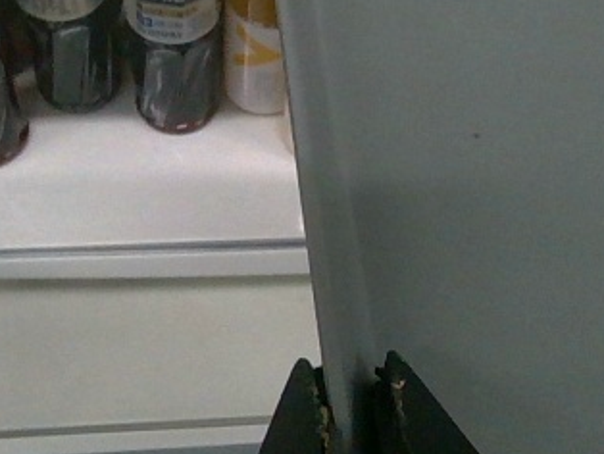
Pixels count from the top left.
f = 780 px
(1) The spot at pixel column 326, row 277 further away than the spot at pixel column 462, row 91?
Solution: No.
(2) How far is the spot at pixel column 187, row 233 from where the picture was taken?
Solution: 0.556 metres.
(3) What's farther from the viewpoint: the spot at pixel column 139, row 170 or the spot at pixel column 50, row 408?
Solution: The spot at pixel column 50, row 408.
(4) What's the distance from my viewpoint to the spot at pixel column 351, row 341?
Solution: 0.100 metres.
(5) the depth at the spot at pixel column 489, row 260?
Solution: 0.116 metres.
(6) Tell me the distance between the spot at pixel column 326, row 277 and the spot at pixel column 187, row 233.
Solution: 0.461 metres.
